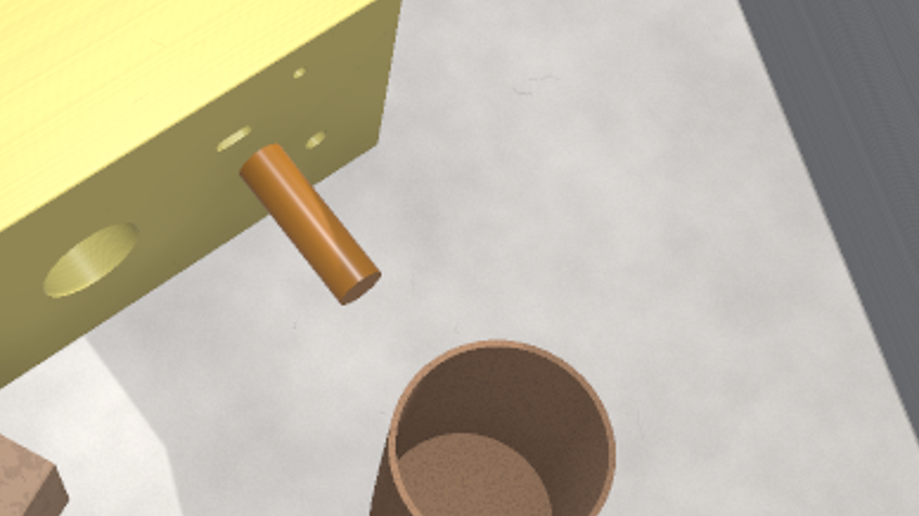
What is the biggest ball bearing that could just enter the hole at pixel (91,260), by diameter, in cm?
4cm
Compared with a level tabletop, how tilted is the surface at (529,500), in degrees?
0 deg
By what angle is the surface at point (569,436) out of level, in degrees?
89 deg
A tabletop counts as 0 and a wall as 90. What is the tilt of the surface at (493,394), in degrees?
89 deg
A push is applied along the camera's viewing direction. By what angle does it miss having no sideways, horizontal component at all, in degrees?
24 deg
